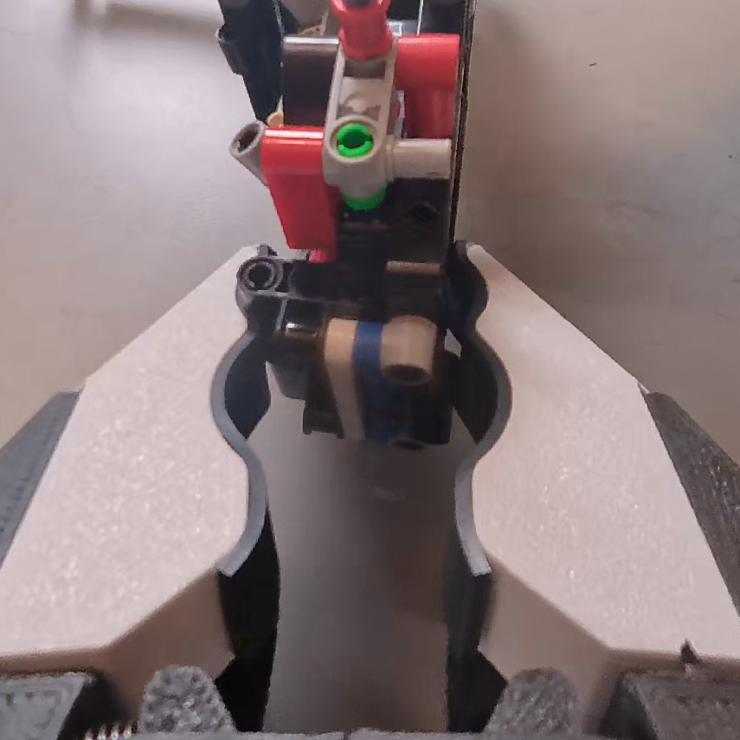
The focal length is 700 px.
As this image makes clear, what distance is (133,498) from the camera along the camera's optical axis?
79 millimetres

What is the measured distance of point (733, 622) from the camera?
68 millimetres

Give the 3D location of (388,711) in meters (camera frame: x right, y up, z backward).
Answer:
(0.004, -0.074, -0.160)

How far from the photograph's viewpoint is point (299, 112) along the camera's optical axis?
0.10 metres

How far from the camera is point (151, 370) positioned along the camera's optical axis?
0.10 metres

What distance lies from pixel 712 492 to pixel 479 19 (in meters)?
0.23

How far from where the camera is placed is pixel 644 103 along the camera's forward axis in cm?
24.4

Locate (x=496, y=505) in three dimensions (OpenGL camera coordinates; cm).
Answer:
(1.4, -1.5, -7.9)

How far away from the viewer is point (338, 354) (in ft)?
0.33

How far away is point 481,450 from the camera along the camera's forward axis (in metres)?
0.09

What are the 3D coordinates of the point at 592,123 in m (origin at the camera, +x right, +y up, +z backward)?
(0.078, 0.087, -0.238)

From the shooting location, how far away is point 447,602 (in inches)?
6.46

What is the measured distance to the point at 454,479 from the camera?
182 millimetres
